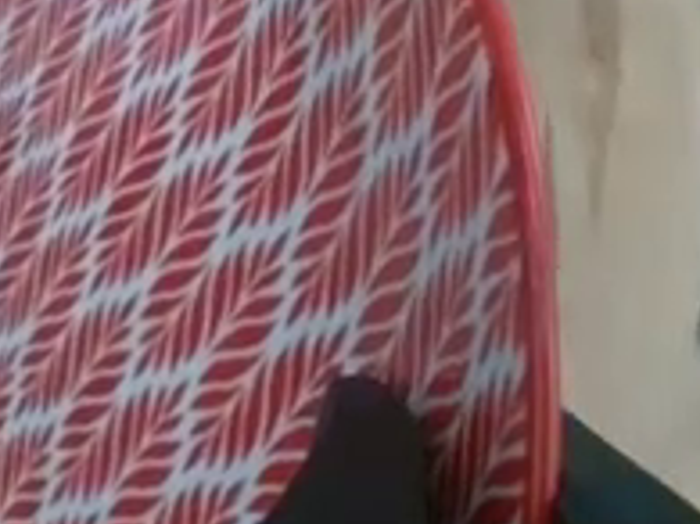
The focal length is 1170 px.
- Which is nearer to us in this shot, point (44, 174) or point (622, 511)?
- Point (622, 511)
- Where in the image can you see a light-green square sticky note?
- I can't see the light-green square sticky note here.
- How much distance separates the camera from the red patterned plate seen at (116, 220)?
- 142 mm
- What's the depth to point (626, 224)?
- 294 mm
